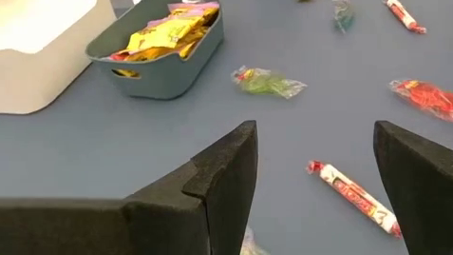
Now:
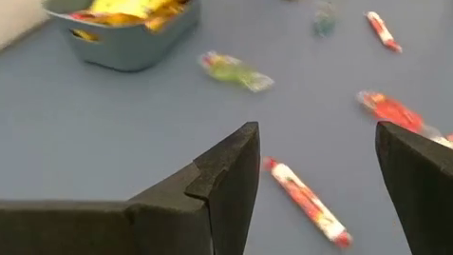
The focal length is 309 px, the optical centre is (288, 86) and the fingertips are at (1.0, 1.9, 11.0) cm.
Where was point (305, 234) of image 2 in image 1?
[360, 228]
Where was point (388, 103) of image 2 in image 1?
[423, 88]
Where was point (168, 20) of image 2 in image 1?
[196, 44]
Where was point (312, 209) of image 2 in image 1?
[365, 204]
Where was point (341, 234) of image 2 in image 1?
[394, 225]
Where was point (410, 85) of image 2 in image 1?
[442, 65]
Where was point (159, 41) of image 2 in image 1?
[191, 66]
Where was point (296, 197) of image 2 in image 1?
[346, 194]
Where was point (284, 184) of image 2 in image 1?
[332, 183]
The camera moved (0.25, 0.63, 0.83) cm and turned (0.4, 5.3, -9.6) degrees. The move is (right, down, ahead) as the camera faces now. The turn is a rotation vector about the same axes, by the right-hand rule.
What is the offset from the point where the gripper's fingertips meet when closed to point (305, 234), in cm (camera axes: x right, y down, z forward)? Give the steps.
In image 1: (360, 228)
Lens distortion: small
With the camera's turn undone = (360, 228) rotated by (-0.4, -5.3, 9.6) degrees = (306, 236)
Parallax in y = 236 - 234 = 2 px, too small to triangulate
Depth by eye ≈ 20.0 cm
Right of the camera = (x - centre x) · depth / focal length = (305 - 288) · 20.0 / 309 = 1.1 cm
Down from the camera = (y - centre y) · depth / focal length = (234 - 86) · 20.0 / 309 = 9.6 cm
From the fingertips = (right, down, depth) - fingertips = (1.1, 9.6, 20.0) - (1.0, 1.9, 11.0) = (0.1, 7.7, 9.0) cm
Between the fingers? no
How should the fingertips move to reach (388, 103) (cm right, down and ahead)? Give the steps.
In image 1: (423, 88)
Lens distortion: small
With the camera's turn undone = (423, 88) rotated by (-0.4, -5.3, 9.6) degrees = (388, 109)
Parallax in y = 109 - 103 = 6 px, too small to triangulate
Depth by eye ≈ 29.2 cm
Right of the camera ≈ 9.6 cm
Down from the camera ≈ 1.6 cm
From the fingertips = (right, down, depth) - fingertips = (9.6, 1.6, 29.2) - (1.0, 1.9, 11.0) = (8.6, -0.3, 18.2) cm
Between the fingers? no
